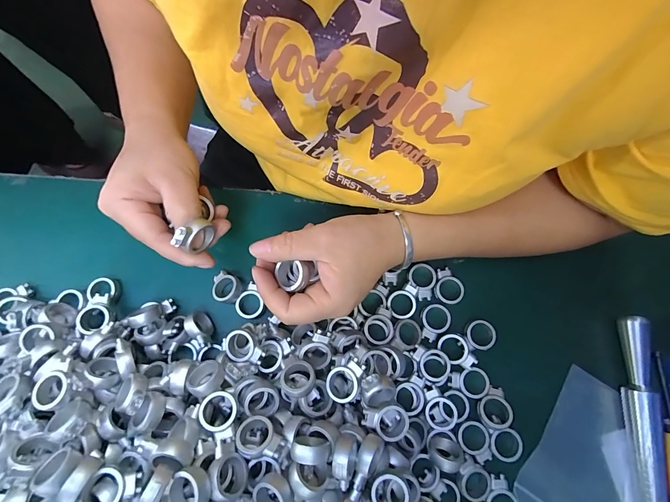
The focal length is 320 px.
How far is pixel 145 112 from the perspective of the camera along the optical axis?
250 millimetres

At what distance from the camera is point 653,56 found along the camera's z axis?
12.7 centimetres

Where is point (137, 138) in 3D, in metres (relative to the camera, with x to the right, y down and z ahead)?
(-0.146, -0.083, 0.239)

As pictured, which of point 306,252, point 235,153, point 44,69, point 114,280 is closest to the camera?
point 306,252

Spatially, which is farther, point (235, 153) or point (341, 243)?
point (235, 153)

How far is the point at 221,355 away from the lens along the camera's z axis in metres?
0.276

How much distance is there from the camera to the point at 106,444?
227 mm

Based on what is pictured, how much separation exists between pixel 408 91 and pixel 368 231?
9.2 cm

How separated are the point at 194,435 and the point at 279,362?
74 mm

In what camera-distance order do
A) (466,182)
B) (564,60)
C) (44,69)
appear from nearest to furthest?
(564,60) → (466,182) → (44,69)

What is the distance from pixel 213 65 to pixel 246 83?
2.1cm

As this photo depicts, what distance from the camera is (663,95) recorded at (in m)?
0.137

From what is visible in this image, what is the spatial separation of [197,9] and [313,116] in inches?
3.24

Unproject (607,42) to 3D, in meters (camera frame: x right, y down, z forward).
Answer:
(0.106, -0.081, 0.126)

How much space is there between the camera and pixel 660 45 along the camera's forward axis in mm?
123

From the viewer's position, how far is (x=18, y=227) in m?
0.333

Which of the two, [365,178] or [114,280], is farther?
[114,280]

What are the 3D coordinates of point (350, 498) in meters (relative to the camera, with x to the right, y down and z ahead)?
(0.011, 0.167, 0.219)

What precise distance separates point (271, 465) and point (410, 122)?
249 mm

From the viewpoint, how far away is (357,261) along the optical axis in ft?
0.736

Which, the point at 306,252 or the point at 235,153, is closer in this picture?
the point at 306,252

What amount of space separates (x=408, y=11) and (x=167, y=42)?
0.211m

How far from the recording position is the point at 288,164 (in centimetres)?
25.6
